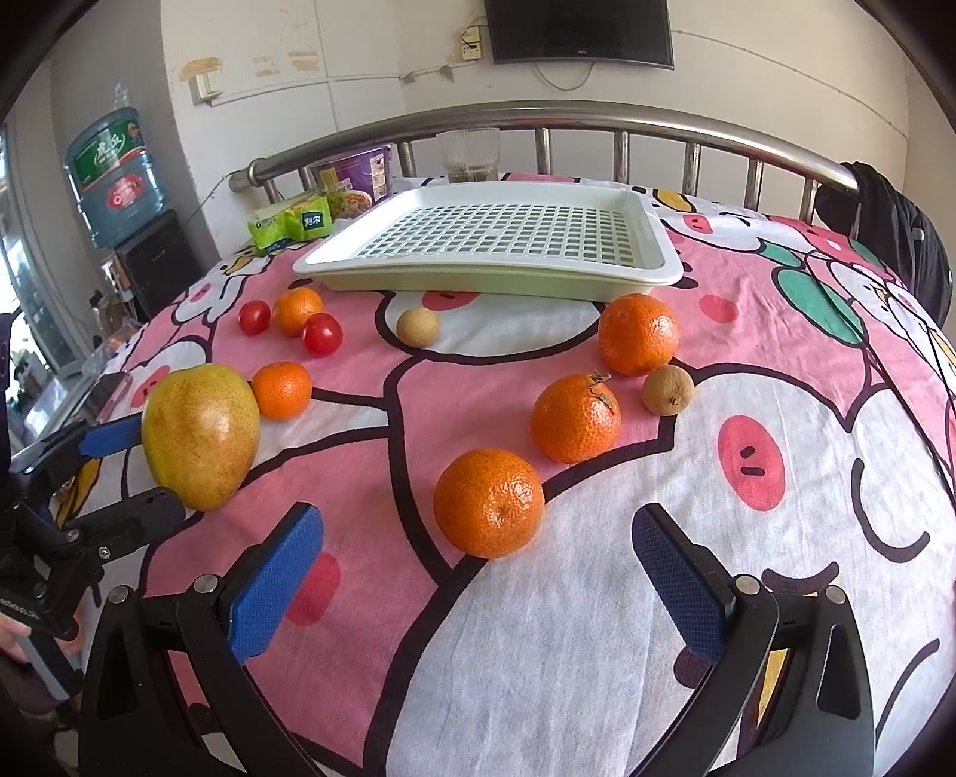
The real-world width of the tangerine is close to 3.8 cm.
As for the white perforated tray and the pear, the farther away is the white perforated tray.
Relative to the camera, the tangerine sits at a depth of 11.5 cm.
